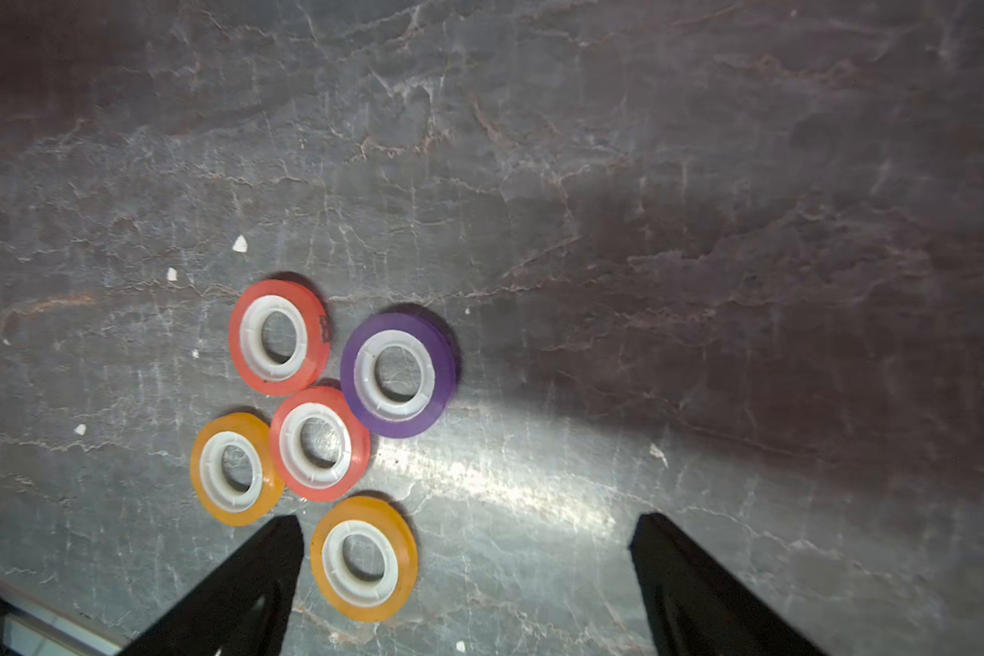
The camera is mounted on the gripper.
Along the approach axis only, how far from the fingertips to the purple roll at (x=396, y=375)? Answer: Around 8.8 cm.
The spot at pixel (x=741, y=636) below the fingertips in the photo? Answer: Yes.
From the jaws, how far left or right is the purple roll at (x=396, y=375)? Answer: 3.2 cm left.
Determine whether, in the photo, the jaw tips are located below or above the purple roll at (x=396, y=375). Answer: Below.
